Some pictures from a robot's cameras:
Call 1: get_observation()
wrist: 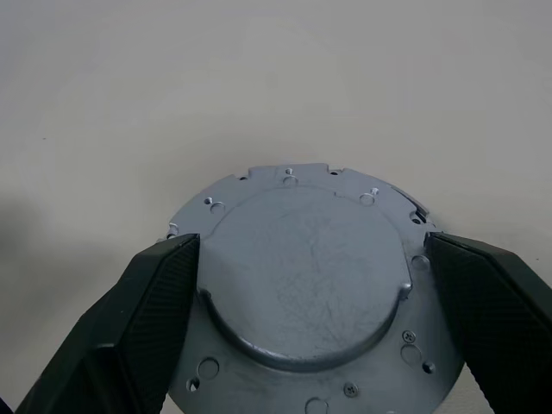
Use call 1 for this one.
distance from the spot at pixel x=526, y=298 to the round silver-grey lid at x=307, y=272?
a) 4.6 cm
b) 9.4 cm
a
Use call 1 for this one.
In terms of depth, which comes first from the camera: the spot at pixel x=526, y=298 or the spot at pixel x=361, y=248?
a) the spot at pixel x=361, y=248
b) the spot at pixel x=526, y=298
b
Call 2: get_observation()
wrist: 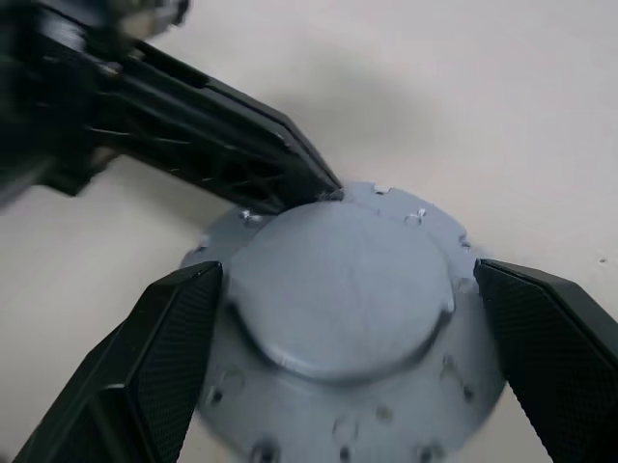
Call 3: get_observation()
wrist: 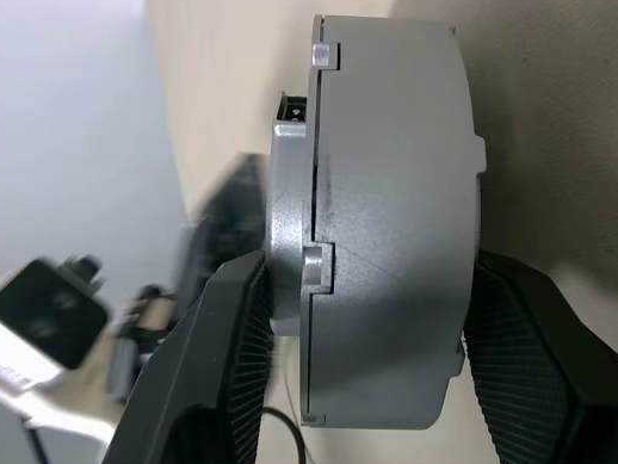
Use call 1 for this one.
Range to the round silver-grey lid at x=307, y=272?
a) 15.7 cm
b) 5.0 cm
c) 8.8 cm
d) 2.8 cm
c
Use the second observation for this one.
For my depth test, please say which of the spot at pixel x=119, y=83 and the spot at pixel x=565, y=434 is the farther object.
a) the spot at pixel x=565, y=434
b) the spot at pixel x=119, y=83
b
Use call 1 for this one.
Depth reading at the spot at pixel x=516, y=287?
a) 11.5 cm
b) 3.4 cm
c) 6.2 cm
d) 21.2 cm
c
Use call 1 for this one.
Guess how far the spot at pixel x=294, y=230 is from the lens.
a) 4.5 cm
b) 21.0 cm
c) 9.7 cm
c
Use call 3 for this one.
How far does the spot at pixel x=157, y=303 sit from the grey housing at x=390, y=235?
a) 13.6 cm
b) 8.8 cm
a
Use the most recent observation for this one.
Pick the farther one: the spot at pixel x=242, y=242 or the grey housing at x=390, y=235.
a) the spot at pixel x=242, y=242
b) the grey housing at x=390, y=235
a
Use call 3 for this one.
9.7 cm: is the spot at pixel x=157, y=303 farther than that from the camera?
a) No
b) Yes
b
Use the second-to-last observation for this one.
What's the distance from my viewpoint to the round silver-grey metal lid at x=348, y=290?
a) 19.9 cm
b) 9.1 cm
b
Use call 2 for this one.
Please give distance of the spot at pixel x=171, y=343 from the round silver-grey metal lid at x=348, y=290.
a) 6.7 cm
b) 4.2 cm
b
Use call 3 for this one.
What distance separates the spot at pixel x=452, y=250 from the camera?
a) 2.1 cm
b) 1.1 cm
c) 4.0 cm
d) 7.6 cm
d
